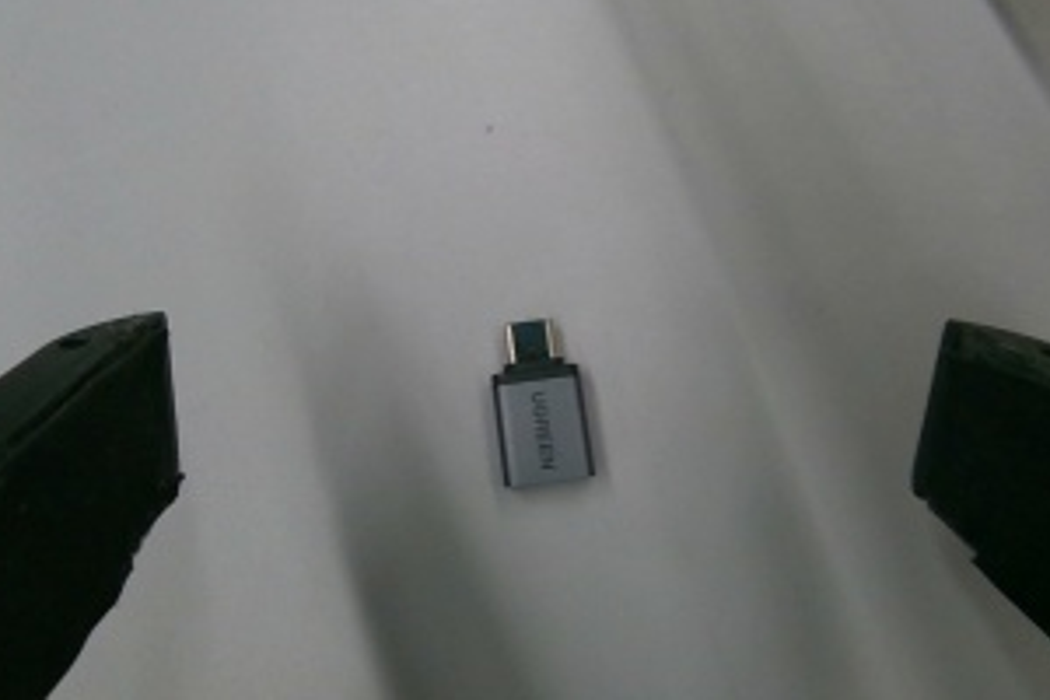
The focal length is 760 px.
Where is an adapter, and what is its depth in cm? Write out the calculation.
Position in the image: (537, 383)
Opposite edges: (527, 325), (550, 481)
Apparent size = √((550 − 527)² + (481 − 325)²) = 158 px
Actual size ≈ 2.6 cm
Depth = focal length × actual size ÷ apparent size = 760 × 2.6 ÷ 158 = 12.5 cm
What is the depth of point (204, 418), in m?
0.13
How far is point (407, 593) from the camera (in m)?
0.12
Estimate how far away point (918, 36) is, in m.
0.14
